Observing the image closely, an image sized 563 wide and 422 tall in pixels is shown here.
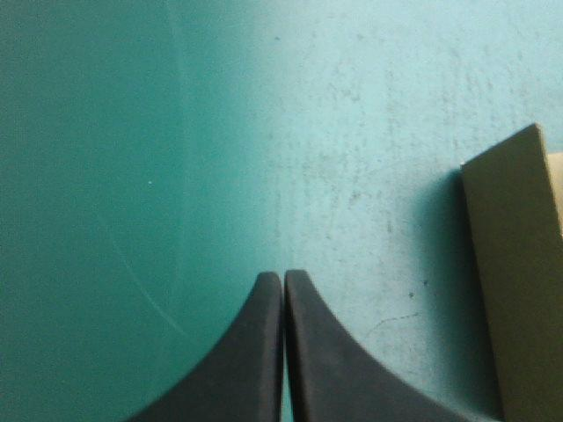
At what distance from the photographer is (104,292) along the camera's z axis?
29.2cm

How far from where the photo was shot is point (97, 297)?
11.44 inches

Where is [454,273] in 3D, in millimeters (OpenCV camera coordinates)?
(122, 59, 304)

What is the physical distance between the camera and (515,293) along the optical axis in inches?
10.32

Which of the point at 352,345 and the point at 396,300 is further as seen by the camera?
the point at 396,300

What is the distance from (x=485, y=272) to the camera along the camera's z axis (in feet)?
0.970

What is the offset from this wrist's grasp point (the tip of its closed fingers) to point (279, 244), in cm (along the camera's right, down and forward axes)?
(-0.1, 0.7, 18.3)

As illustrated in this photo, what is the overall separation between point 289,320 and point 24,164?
28.4 cm

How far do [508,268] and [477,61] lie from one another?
166mm

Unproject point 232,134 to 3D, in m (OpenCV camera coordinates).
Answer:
(-0.033, -0.041, 0.321)

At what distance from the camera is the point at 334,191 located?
0.314 meters

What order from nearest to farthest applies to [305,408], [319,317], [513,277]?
[305,408]
[319,317]
[513,277]

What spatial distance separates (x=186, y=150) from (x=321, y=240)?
0.383ft

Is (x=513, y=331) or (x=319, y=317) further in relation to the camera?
(x=513, y=331)

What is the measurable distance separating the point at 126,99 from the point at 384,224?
21.0cm

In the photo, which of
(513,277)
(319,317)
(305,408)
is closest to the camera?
(305,408)

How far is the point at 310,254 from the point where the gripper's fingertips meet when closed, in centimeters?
18.4

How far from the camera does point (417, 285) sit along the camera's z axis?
11.85 inches

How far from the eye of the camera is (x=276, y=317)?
0.092 meters

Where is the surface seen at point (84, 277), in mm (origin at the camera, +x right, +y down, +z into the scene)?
(-130, 59, 293)

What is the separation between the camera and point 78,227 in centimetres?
30.1

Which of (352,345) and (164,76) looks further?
(164,76)

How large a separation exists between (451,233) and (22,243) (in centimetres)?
29.6

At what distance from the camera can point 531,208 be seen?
24.2 centimetres

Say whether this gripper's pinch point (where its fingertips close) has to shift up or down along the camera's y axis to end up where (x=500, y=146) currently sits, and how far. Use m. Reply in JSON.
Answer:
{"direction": "up", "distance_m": 0.058}

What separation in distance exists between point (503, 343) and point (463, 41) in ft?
0.736

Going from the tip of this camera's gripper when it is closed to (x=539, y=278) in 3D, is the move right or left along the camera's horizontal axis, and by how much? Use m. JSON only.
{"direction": "right", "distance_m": 0.140}
